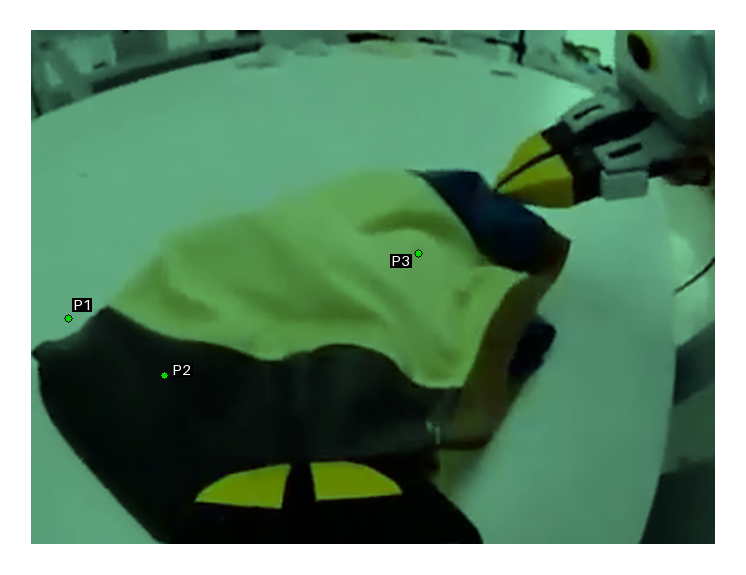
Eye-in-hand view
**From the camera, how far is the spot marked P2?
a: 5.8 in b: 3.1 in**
a

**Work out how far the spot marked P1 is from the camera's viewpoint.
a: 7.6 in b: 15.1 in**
a

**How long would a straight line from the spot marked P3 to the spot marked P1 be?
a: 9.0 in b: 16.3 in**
a

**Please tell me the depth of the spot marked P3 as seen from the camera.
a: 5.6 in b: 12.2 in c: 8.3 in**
c

